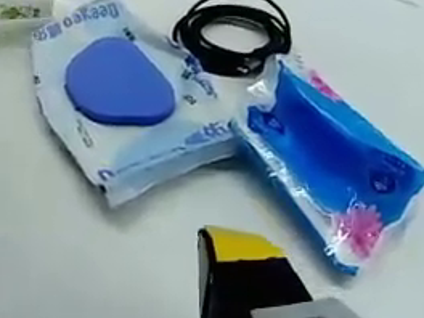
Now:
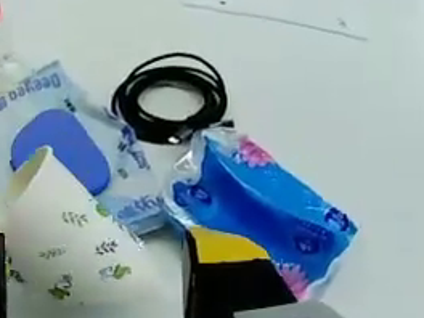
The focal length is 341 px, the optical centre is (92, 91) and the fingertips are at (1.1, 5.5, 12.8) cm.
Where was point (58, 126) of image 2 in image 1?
[117, 52]
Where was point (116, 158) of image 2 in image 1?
[181, 85]
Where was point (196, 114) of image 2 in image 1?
[262, 48]
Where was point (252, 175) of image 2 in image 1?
[328, 106]
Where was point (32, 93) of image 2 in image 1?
[89, 21]
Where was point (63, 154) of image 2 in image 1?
[122, 80]
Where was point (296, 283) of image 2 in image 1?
[370, 226]
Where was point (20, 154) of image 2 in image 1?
[74, 79]
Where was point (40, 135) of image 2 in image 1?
[97, 61]
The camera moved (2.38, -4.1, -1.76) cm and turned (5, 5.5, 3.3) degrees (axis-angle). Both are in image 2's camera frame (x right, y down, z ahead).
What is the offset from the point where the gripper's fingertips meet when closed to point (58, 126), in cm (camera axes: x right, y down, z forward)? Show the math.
Match in image 1: (117, 52)
Lens distortion: small
Corrected for the turn = (117, 52) rotated by (-5, -5.5, -3.3) degrees = (83, 82)
Parallax in y = 82 - 126 = -44 px
Pixels from centre = 82 - 91 = -9 px
Depth = (focal length * move down - pixels from centre * move ahead) / parallax = (341 * (-4.1) - (-9) * (-1.76)) / (-44) = (-1398.1 - 15.84) / (-44) = -1413.94 / (-44) = 32.1 cm
Right of the camera = (x - centre x) * depth / focal length = (58 - 92) * 32.1 / 341 = -3.2 cm
Down from the camera = (y - centre y) * depth / focal length = (126 - 91) * 32.1 / 341 = 3.3 cm
From the fingertips = (right, down, depth) - fingertips = (-3.2, 3.3, 32.1) - (1.1, 5.5, 12.8) = (-4.3, -2.2, 19.3) cm
If I closed now, would that point be between the fingertips? no
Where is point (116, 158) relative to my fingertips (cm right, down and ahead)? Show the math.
Match in image 1: (181, 85)
Lens distortion: small
Corrected for the turn = (181, 85) rotated by (-5, -5.5, -3.3) degrees = (147, 111)
Parallax in y = 111 - 158 = -47 px
Pixels from centre = 111 - 91 = 20 px
Depth = (focal length * move down - pixels from centre * move ahead) / parallax = (341 * (-4.1) - 20 * (-1.76)) / (-47) = (-1398.1 - (-35.2)) / (-47) = -1362.9 / (-47) = 29.0 cm
Right of the camera = (x - centre x) * depth / focal length = (116 - 92) * 29.0 / 341 = 2.0 cm
Down from the camera = (y - centre y) * depth / focal length = (158 - 91) * 29.0 / 341 = 5.7 cm
From the fingertips = (right, down, depth) - fingertips = (2.0, 5.7, 29.0) - (1.1, 5.5, 12.8) = (0.9, 0.2, 16.2) cm
If I closed now, would that point be between the fingertips? no
